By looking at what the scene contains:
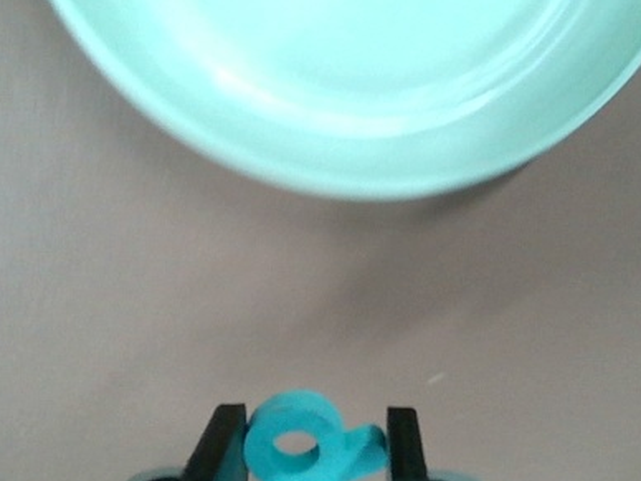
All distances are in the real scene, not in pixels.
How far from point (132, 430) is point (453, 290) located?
4.71 inches

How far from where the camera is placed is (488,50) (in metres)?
0.199

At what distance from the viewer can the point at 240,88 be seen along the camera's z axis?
193 millimetres

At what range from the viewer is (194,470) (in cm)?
12.9

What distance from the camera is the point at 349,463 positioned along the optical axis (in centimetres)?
14.9

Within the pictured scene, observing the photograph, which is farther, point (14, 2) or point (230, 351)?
point (230, 351)

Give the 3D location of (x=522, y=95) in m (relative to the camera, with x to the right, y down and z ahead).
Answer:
(0.064, -0.046, 0.196)

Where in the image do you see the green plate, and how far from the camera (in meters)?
(322, 58), 0.196 meters

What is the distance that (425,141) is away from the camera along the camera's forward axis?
195mm

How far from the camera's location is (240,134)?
18.2 centimetres

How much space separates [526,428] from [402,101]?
13.1 cm

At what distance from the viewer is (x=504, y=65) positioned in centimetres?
19.9

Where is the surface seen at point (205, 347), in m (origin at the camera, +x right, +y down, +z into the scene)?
(-0.038, 0.036, 0.220)

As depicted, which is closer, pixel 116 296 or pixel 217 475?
pixel 217 475

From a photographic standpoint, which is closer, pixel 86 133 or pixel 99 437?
pixel 86 133

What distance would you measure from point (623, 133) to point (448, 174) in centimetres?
7.7

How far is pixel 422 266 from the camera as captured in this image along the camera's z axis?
21.9 centimetres

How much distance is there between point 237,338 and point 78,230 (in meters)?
0.062
